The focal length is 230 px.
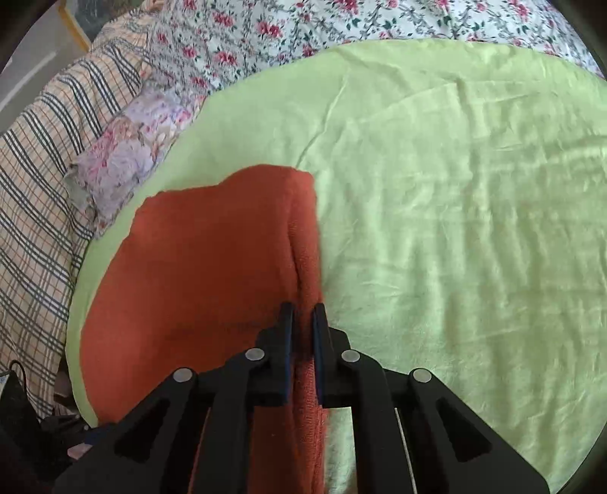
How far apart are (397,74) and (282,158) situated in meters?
0.176

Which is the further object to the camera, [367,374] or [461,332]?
[461,332]

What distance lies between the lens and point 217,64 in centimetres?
36.4

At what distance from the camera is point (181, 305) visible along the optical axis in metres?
0.150

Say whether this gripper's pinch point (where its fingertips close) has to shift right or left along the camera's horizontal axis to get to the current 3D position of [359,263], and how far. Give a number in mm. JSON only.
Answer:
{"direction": "right", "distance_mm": 33}

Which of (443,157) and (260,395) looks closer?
(260,395)

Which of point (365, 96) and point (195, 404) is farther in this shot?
point (365, 96)

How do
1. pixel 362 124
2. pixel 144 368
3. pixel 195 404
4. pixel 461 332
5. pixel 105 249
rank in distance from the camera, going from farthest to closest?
pixel 105 249, pixel 362 124, pixel 144 368, pixel 461 332, pixel 195 404

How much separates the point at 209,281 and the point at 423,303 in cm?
13.2

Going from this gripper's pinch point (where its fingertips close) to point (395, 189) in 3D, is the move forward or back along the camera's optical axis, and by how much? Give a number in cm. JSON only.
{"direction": "forward", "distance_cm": 2.2}

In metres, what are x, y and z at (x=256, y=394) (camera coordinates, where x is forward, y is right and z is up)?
(0.067, -0.015, -0.047)

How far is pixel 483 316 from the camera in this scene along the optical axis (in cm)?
8.8

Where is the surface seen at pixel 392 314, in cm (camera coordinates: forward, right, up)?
(11.2, 4.6, -3.1)

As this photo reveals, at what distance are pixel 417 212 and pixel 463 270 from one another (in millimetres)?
49

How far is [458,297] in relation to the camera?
100 millimetres

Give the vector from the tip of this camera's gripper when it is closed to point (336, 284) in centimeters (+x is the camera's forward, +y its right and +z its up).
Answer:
(0.4, 1.9, 1.8)

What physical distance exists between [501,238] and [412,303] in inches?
2.79

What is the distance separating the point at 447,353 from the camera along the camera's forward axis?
0.289 feet

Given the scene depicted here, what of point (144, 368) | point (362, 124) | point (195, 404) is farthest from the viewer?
point (362, 124)

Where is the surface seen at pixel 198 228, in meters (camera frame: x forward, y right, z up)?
(0.176, -0.083, 0.020)

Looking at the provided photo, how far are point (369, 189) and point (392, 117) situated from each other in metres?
0.095

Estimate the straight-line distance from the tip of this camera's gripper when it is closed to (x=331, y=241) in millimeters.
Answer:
52

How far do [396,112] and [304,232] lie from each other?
16.0 cm

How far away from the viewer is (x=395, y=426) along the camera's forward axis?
0.048 m

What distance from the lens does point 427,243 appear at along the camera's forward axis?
0.405 feet

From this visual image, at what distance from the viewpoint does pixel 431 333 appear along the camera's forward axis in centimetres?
9.8

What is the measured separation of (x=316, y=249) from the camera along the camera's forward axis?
0.464ft
